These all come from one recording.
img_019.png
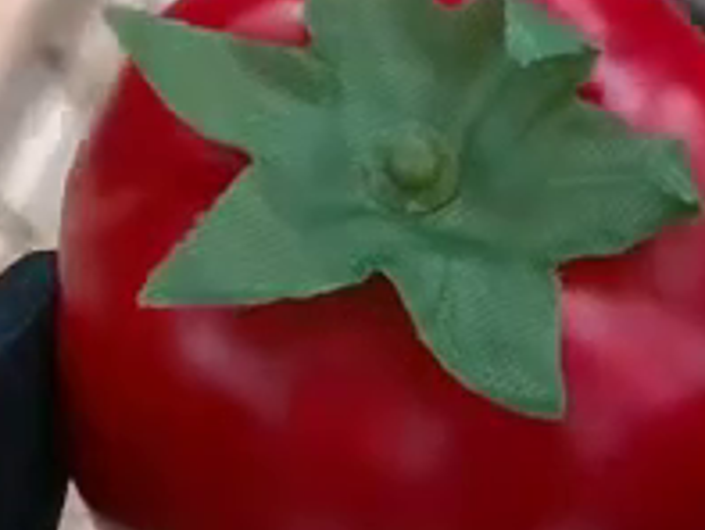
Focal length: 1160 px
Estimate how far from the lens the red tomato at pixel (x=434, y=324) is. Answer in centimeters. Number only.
7.8
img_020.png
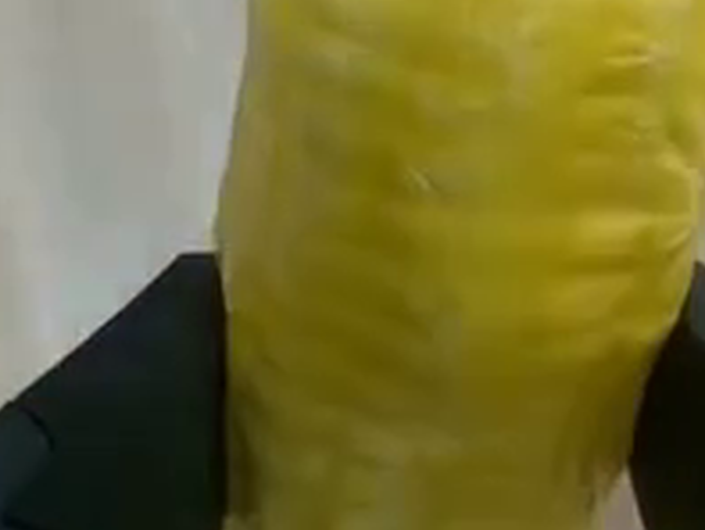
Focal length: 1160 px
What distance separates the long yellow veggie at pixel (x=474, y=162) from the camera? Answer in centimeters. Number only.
7.7
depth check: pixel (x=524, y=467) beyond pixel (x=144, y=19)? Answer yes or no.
no
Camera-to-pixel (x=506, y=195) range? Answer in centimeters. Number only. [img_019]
8.2
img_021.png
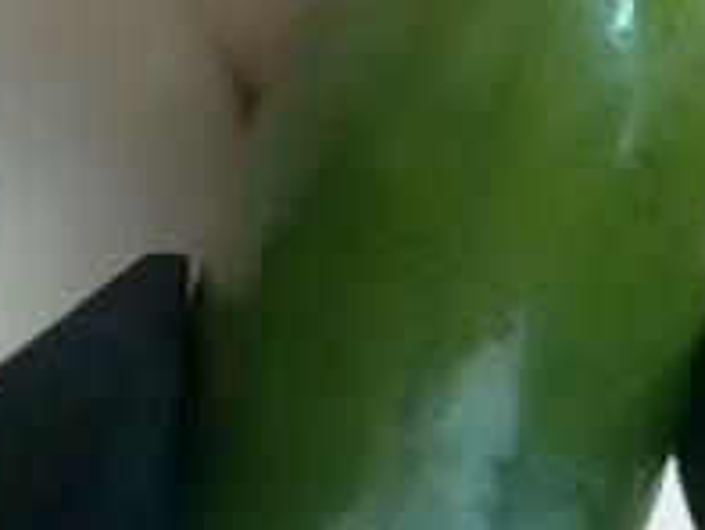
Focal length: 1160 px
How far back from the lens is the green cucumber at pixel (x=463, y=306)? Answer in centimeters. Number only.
8.1
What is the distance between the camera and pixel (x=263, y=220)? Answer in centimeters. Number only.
8.9
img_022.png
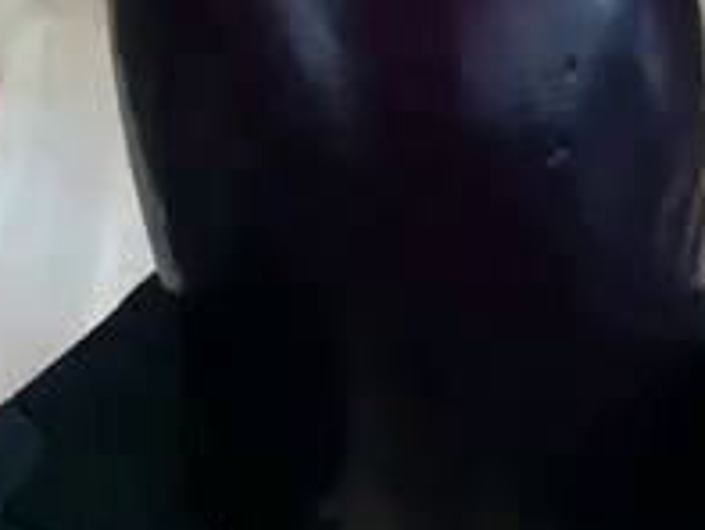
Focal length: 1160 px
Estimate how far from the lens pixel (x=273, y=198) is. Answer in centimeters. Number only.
7.3
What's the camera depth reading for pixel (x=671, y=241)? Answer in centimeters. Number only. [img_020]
8.4
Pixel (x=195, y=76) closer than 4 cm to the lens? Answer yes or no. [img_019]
no
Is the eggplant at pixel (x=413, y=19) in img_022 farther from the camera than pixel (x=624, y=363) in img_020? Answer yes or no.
no
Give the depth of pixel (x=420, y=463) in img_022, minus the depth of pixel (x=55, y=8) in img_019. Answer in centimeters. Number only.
-24.3
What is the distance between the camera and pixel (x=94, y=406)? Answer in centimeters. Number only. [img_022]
7.5
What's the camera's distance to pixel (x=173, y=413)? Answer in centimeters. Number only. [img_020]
7.7
